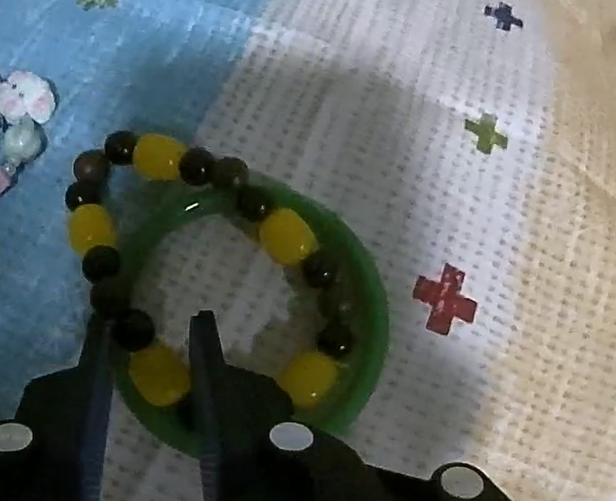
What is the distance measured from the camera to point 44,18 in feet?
0.518

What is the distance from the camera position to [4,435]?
7.1 centimetres

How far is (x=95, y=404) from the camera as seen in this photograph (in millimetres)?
88

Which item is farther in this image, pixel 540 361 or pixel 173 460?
pixel 540 361

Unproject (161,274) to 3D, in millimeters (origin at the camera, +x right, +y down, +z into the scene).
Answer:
(-37, 6, 138)

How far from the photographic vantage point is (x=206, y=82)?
0.160 m

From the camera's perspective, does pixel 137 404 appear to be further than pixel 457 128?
No

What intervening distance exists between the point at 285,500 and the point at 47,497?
34 millimetres

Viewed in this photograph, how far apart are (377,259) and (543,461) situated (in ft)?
0.258

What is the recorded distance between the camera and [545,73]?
0.193 metres

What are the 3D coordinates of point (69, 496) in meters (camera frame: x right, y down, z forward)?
(-0.031, 0.035, 0.067)

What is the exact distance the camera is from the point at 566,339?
6.18 inches

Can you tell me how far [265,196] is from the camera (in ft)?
0.472

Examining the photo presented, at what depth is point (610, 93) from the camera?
0.202m

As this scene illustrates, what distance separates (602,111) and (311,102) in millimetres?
123

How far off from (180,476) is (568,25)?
0.745ft

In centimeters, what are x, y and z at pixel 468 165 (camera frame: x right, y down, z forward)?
(5.1, -2.5, 16.8)

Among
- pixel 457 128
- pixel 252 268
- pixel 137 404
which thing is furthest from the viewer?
pixel 457 128

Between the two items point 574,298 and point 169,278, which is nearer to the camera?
point 169,278

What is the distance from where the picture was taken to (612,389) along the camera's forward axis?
156mm

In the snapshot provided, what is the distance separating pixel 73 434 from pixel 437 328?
101 millimetres

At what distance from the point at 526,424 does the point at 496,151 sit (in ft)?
0.276

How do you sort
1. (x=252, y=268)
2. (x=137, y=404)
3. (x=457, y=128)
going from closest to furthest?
(x=137, y=404)
(x=252, y=268)
(x=457, y=128)
